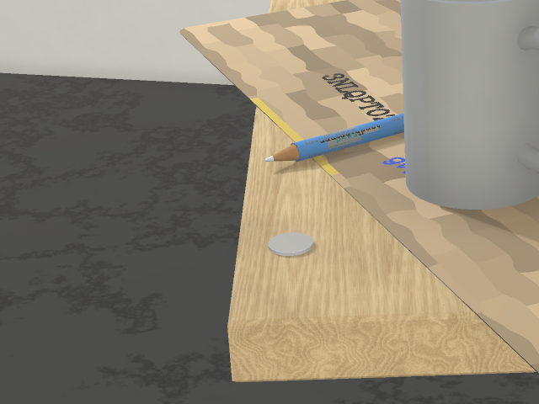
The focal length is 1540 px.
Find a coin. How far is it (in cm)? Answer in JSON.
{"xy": [290, 244], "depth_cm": 68.1}
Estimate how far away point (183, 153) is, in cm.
324.1
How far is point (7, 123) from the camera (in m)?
3.470
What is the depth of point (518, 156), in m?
0.696
